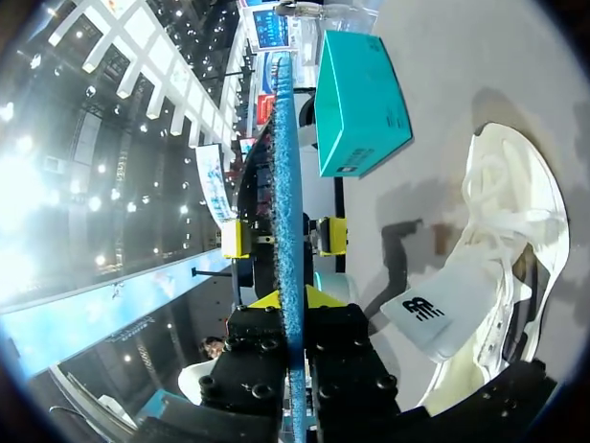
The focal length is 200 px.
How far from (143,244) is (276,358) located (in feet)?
19.349

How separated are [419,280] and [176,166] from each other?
667.9 centimetres

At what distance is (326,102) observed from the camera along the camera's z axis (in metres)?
0.645

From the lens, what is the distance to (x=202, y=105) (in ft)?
19.450

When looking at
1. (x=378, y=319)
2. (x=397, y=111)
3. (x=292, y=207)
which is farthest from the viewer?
(x=378, y=319)

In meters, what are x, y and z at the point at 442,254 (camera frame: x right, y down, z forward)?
(0.227, 0.054, 0.249)

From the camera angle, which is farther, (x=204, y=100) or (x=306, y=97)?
(x=204, y=100)

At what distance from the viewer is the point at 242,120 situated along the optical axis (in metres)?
6.556

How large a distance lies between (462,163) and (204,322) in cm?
764.7

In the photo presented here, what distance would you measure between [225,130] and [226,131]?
0.190 ft

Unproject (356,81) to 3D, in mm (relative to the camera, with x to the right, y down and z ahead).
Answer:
(117, -266, 307)

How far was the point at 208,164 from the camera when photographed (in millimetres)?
5992

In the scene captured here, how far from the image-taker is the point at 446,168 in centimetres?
22.9

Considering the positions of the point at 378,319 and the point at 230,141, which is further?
the point at 230,141

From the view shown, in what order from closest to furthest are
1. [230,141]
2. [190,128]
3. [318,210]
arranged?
[318,210], [190,128], [230,141]

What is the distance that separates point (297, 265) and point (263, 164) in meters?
2.848

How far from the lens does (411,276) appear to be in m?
0.347

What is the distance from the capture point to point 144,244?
14.230 feet

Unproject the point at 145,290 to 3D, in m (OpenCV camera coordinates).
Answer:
(-3.915, 1.837, 4.035)

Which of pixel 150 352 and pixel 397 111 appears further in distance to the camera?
pixel 150 352

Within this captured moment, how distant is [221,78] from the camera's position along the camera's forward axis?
5.866 metres

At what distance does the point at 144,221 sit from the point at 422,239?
19.352ft

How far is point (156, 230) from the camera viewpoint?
4.797 meters
